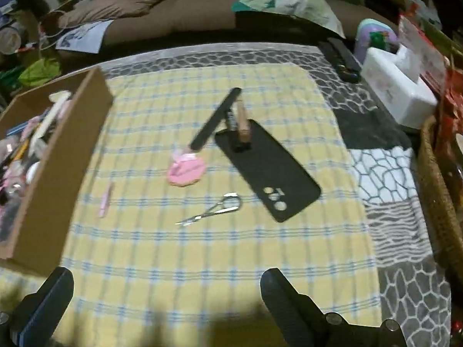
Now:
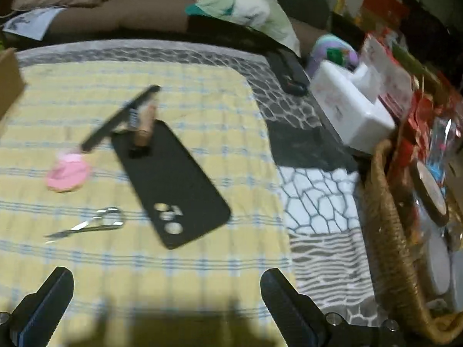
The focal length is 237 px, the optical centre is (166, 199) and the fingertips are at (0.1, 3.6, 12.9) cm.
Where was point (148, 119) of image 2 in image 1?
[243, 119]
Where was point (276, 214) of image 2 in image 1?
[353, 188]
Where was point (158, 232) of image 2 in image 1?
[270, 209]
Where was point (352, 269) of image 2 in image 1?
[414, 232]
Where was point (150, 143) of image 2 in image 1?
[250, 139]
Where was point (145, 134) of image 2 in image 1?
[245, 132]
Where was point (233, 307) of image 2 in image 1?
[331, 263]
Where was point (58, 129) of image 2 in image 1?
[162, 133]
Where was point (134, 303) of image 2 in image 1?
[260, 266]
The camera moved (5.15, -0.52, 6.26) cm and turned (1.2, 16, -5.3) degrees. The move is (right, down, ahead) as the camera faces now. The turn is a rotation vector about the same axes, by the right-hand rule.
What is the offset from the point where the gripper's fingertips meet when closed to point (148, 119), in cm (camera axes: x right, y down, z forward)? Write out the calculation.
Match in image 1: (243, 119)
Lens distortion: too large to triangulate
Estimated depth ≈ 26.9 cm
Right of the camera ≈ -2.1 cm
Down from the camera ≈ -9.5 cm
Offset = (right, down, depth) - fingertips = (-2.1, -9.5, 26.9) - (0.1, 3.6, 12.9) = (-2.2, -13.1, 14.0) cm
Would closing now pinch that exact spot? no
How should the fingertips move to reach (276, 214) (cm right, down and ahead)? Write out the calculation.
Match in image 1: (353, 188)
Lens distortion: too large to triangulate
Estimated depth ≈ 23.8 cm
Right of the camera ≈ 12.0 cm
Down from the camera ≈ 1.6 cm
Offset = (right, down, depth) - fingertips = (12.0, 1.6, 23.8) - (0.1, 3.6, 12.9) = (11.9, -2.0, 10.9) cm
Would closing now pinch that exact spot? no
